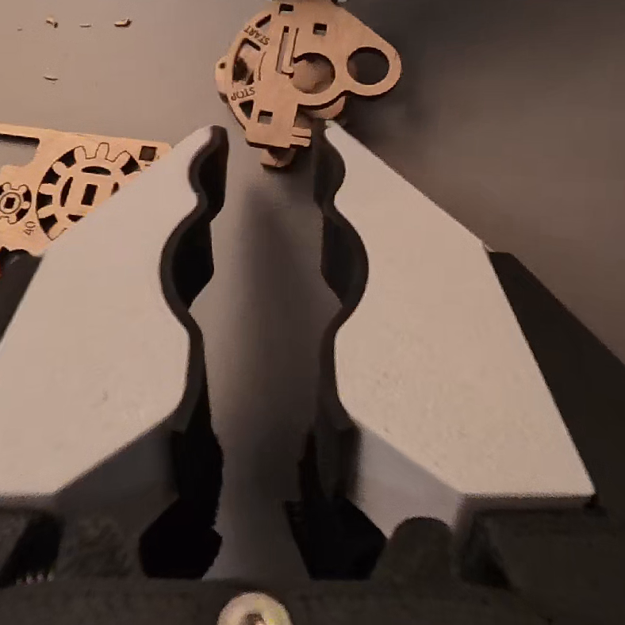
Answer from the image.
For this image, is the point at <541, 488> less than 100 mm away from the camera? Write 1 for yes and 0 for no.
1

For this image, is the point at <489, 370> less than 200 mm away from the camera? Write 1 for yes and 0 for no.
1

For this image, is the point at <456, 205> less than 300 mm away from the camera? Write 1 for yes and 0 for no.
1

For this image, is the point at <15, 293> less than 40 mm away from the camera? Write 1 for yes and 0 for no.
0

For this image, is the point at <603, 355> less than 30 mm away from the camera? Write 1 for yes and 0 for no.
0

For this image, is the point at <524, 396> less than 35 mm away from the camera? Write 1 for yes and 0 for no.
0

